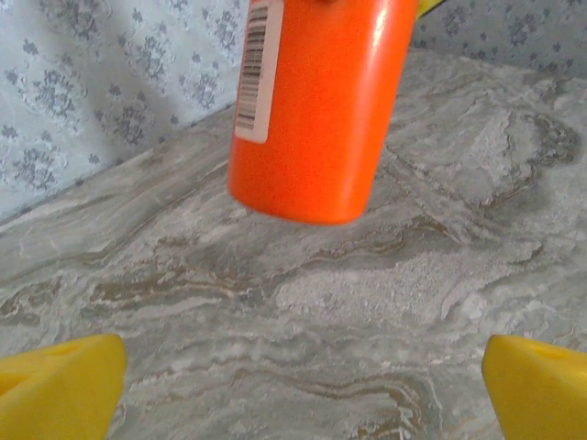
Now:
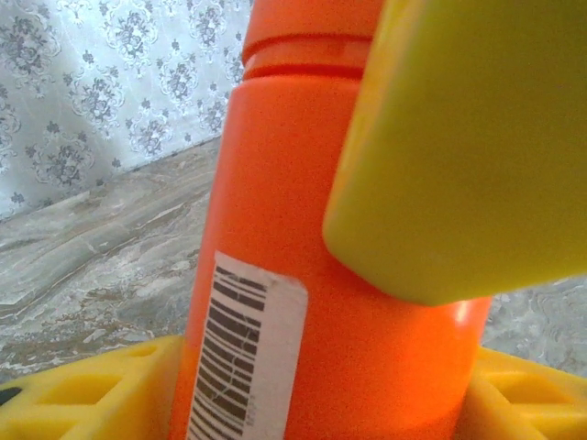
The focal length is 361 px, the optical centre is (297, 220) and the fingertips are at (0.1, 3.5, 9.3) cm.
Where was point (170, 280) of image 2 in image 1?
[228, 227]
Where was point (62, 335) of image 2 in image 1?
[140, 277]
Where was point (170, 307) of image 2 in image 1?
[230, 251]
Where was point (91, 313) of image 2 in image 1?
[162, 258]
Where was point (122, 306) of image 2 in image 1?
[188, 251]
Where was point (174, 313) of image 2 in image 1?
[234, 257]
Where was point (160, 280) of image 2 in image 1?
[219, 227]
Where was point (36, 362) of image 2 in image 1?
[121, 299]
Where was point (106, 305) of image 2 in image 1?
[174, 251]
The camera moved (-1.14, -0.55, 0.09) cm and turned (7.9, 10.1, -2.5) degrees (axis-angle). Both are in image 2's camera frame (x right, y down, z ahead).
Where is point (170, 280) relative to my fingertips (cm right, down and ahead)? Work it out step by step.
In image 1: (228, 227)
Lens distortion: small, but the point shifts too little to triangulate reliably
Depth by eye ~ 32.8 cm
Right of the camera ~ -11.7 cm
Down from the camera ~ 5.5 cm
From the fingertips = (right, down, depth) - fingertips = (-11.7, 5.5, 32.8) - (0.1, 3.5, 9.3) = (-11.8, 2.0, 23.5) cm
Would the fingertips close on that exact spot? no
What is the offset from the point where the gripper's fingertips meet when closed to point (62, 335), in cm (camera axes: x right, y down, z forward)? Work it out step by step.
In image 1: (140, 277)
Lens distortion: small, but the point shifts too little to triangulate reliably
Depth by eye ~ 27.5 cm
Right of the camera ~ -18.2 cm
Down from the camera ~ 8.9 cm
From the fingertips = (right, down, depth) - fingertips = (-18.2, 8.9, 27.5) - (0.1, 3.5, 9.3) = (-18.3, 5.4, 18.2) cm
Would the fingertips close on that exact spot? no
